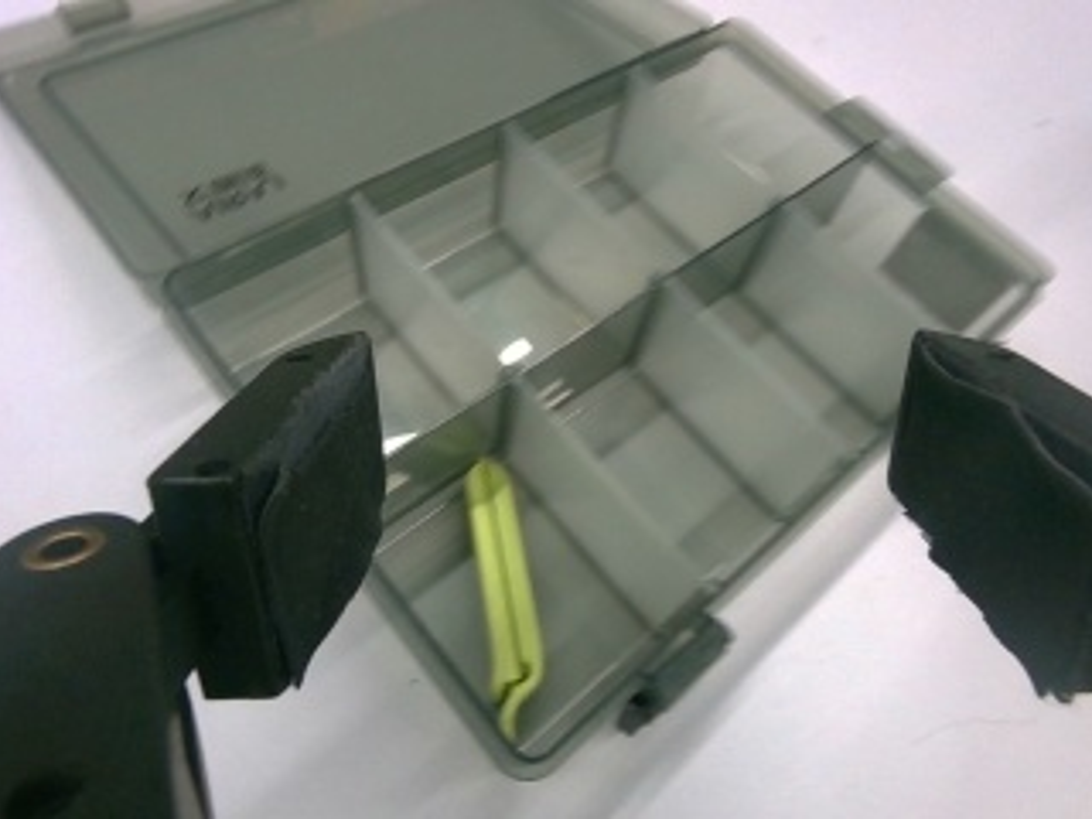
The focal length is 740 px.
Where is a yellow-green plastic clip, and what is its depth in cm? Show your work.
Position in the image: (513, 633)
Edge pixels: (489, 458), (521, 701)
Span in pixels = √((521 - 489)² + (701 - 458)²) = 245 px
Physical span ≈ 5.8 cm
Depth = focal length · physical span / span in pixels = 740 · 5.8 / 245 = 17.5 cm
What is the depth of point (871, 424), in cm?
22.4
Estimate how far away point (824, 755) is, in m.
0.175
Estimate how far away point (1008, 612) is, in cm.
8.0
